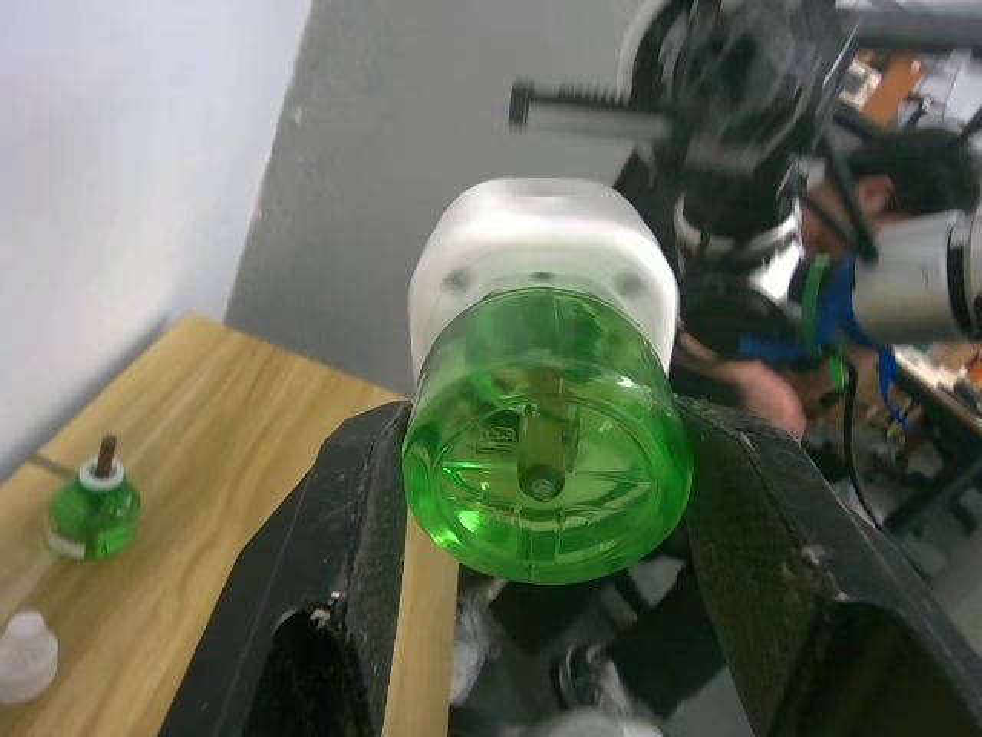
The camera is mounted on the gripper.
**How wide is the small translucent green plastic bottle located at 547,459 from the gripper's point of view?**
3.9 cm

**Checking: how far is the small translucent green plastic bottle located at 547,459 from my camera right now?**
8.7 cm

**What distance separates the small translucent green plastic bottle located at 547,459 from the white cap located at 28,645?**
30.0 cm

